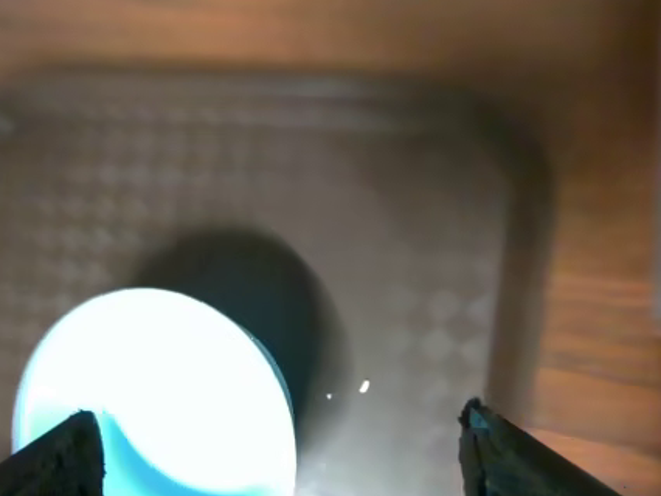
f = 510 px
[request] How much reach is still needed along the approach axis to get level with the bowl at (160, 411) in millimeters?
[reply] 116 millimeters.
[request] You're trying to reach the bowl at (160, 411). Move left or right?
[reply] Left.
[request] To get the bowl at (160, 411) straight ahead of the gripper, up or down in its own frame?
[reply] Down.
